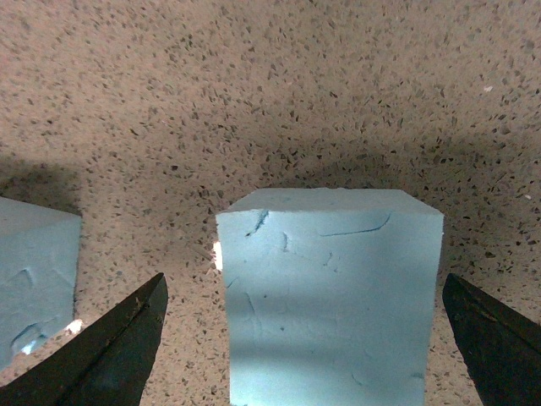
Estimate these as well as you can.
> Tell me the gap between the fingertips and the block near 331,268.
approx. 0.8 in
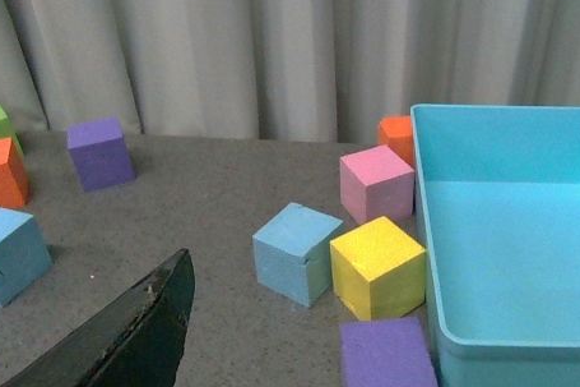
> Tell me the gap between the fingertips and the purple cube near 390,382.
approx. 10.0 in
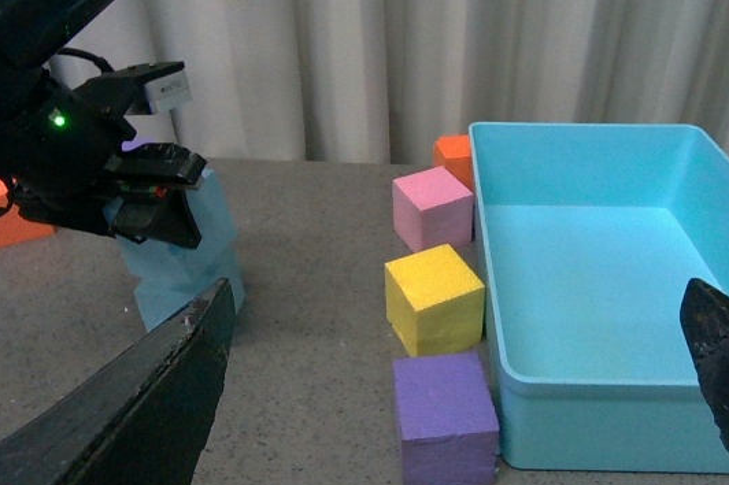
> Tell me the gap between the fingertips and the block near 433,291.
approx. 12.4 in
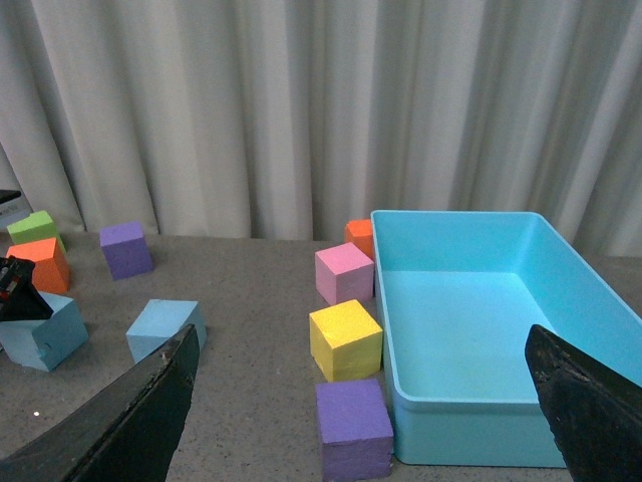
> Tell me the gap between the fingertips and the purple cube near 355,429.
approx. 9.9 in
